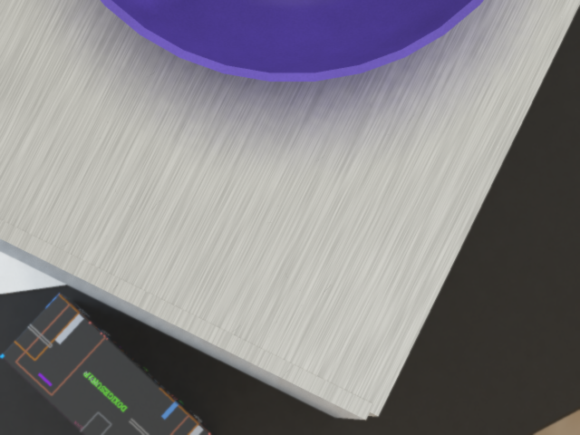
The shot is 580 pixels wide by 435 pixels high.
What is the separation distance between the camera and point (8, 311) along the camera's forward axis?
141.0 cm

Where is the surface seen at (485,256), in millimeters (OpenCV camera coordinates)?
(118, 24, 1413)

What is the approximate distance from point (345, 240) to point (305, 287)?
0.02m

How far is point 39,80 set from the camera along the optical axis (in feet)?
2.85

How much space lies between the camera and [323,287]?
2.829 feet

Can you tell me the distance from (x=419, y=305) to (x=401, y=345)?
0.02 m

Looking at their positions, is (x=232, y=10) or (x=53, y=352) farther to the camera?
(x=53, y=352)

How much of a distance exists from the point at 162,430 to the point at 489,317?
0.713 ft

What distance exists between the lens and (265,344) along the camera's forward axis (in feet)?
2.82

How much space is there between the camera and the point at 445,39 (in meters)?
0.87

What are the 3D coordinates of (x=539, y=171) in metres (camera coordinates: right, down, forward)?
(0.151, -0.028, 1.418)

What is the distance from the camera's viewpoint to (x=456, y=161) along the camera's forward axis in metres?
0.87

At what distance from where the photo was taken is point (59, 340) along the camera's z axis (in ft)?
4.38

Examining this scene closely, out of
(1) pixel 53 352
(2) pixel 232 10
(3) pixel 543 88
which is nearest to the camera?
(2) pixel 232 10

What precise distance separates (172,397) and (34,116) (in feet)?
1.64

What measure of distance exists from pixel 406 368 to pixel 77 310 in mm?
208

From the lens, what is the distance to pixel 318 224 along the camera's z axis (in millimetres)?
864

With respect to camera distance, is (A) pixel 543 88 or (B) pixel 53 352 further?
(A) pixel 543 88

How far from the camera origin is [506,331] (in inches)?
55.49

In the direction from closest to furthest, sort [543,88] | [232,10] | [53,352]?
[232,10] → [53,352] → [543,88]

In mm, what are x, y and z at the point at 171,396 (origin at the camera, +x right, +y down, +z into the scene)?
(-68, 103, 1347)

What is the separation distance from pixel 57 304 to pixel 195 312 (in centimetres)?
48.4
